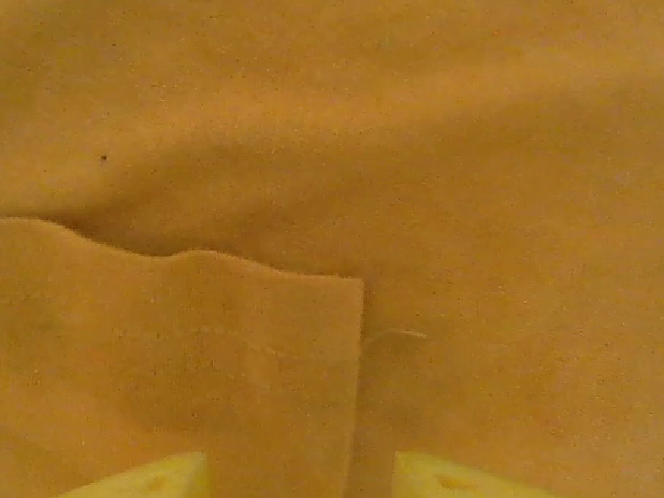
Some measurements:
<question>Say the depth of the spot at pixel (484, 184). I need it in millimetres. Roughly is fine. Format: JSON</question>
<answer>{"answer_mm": 89}</answer>
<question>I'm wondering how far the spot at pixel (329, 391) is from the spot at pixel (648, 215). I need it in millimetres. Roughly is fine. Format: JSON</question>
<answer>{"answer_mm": 56}</answer>
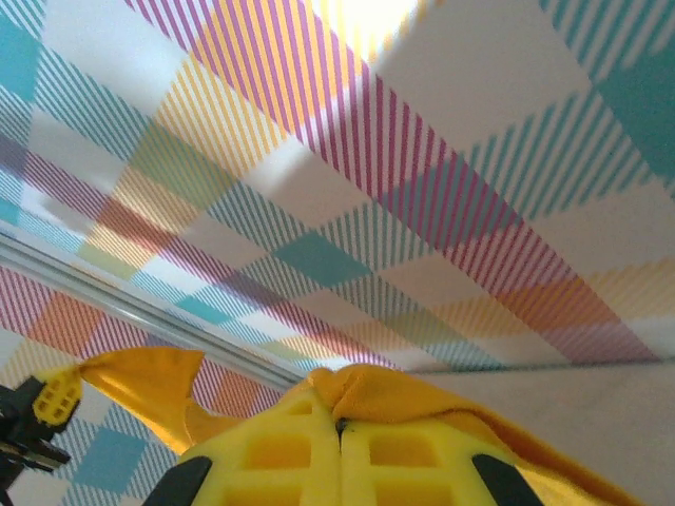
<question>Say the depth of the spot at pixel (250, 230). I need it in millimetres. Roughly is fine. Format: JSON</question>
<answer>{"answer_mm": 450}</answer>
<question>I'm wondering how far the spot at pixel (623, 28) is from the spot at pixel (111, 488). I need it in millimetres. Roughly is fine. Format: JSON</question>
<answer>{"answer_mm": 872}</answer>
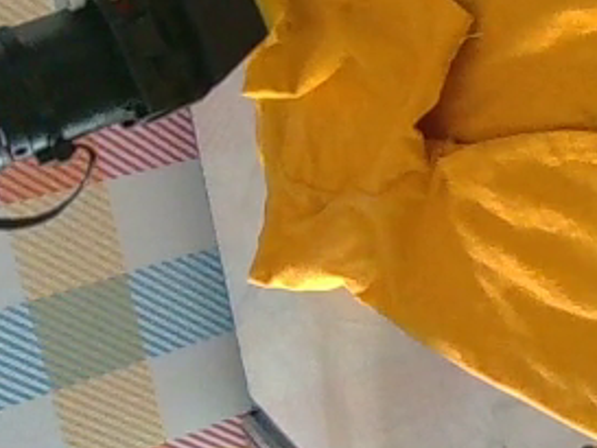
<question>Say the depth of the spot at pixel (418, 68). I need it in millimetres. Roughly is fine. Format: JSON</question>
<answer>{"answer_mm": 356}</answer>
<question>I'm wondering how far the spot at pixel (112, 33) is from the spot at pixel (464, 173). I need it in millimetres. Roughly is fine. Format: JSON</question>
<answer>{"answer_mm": 165}</answer>
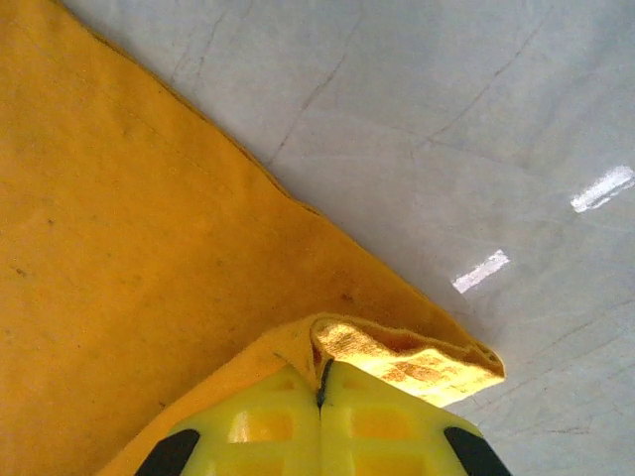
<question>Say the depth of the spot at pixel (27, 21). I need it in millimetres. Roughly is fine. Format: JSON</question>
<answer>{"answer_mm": 110}</answer>
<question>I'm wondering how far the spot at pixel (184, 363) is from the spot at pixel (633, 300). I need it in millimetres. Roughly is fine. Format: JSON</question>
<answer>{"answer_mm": 171}</answer>
